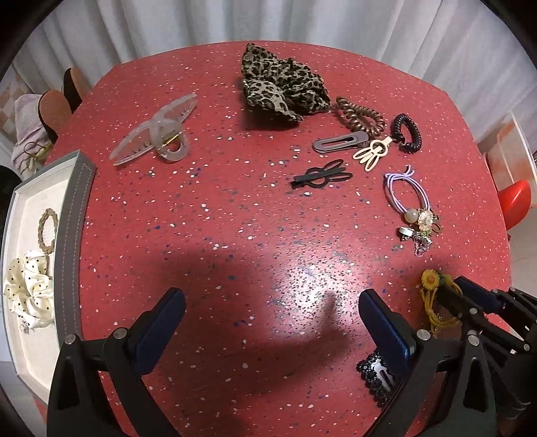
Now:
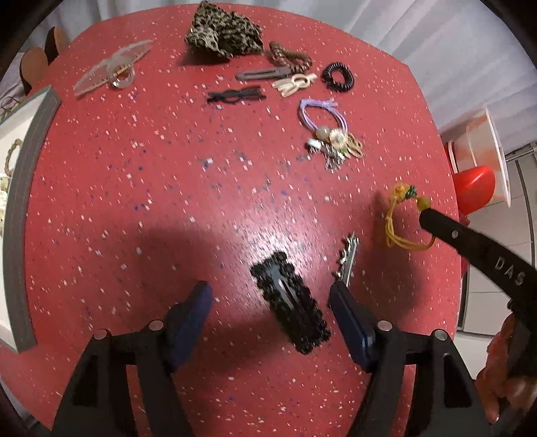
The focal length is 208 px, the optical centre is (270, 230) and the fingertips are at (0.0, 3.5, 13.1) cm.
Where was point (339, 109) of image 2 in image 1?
[416, 177]
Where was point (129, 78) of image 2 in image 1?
[182, 148]
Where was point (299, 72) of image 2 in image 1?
[375, 136]
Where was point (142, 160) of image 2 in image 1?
[230, 267]
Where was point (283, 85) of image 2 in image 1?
[364, 156]
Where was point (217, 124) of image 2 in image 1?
[310, 217]
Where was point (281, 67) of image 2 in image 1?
[357, 132]
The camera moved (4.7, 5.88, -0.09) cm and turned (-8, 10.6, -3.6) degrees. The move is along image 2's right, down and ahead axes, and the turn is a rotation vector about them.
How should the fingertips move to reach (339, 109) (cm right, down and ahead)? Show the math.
Same point in image 1: (416, 177)
Lens distortion: too large to triangulate
Estimated depth ≈ 18.9 cm
Right of the camera ≈ 7.4 cm
Down from the camera ≈ -13.1 cm
From the fingertips = (right, down, depth) - fingertips = (7.4, -13.1, 18.9) - (0.0, 3.5, 13.1) = (7.4, -16.6, 5.8) cm
Is that point where the fingertips would close? no
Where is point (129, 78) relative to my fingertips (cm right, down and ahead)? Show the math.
Same point in image 1: (182, 148)
Lens distortion: too large to triangulate
Estimated depth ≈ 13.3 cm
Right of the camera ≈ -14.8 cm
Down from the camera ≈ -15.8 cm
From the fingertips = (right, down, depth) - fingertips = (-14.8, -15.8, 13.3) - (0.0, 3.5, 13.1) = (-14.8, -19.3, 0.2) cm
Is that point where the fingertips would close? no
